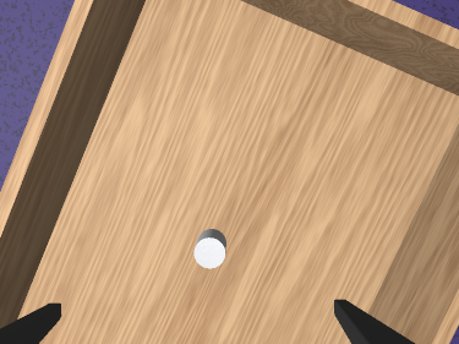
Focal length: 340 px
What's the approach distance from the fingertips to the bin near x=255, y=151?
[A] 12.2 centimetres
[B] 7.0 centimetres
B

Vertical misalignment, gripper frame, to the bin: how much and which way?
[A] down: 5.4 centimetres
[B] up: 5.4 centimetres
B

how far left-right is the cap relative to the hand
Right: 0.2 centimetres

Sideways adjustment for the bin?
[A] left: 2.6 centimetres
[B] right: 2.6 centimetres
B

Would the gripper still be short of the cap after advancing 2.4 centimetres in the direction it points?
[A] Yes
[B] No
A

